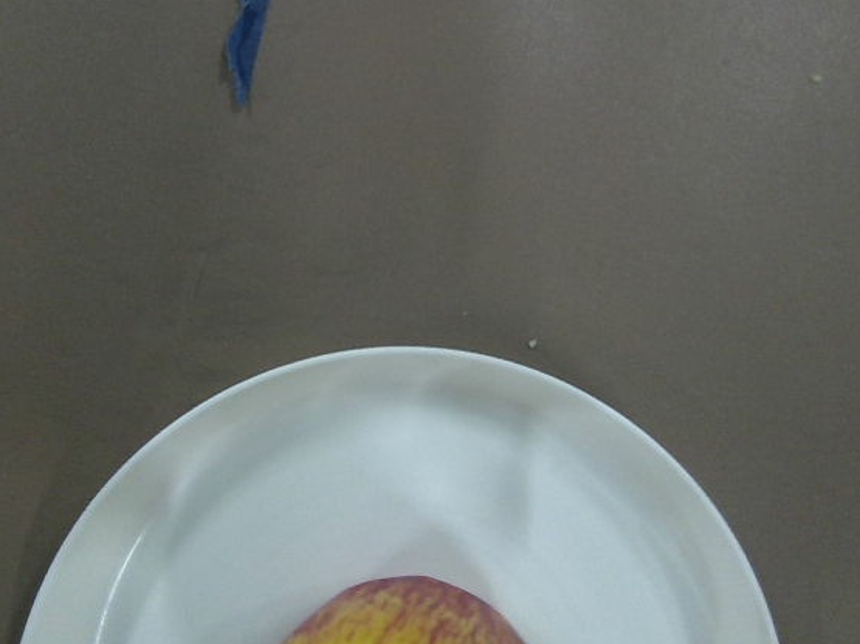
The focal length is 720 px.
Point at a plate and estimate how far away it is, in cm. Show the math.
Pixel: (361, 451)
Opposite edges: (82, 514), (719, 514)
Size in pixels = 719 - 82 = 637 px
Actual size: about 15.3 cm
Depth = focal length * actual size / size in pixels = 720 * 15.3 / 637 = 17.3 cm
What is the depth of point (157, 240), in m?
0.195
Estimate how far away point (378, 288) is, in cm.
19.6
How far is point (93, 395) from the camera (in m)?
0.192
